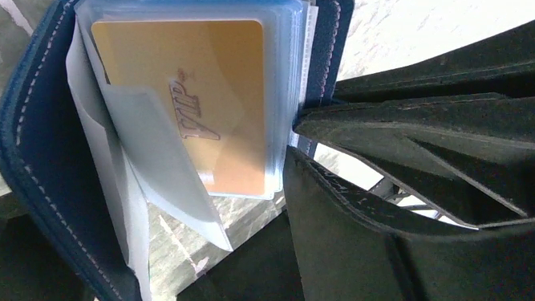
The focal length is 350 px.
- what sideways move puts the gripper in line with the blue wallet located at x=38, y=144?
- Roughly 1.3 inches left for the blue wallet located at x=38, y=144.
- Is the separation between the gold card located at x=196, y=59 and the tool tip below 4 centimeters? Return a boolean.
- false
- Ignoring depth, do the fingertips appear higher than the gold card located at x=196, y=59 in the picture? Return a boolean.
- False.
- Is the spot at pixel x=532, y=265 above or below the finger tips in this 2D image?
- The spot at pixel x=532, y=265 appears below the finger tips in the 2D image.
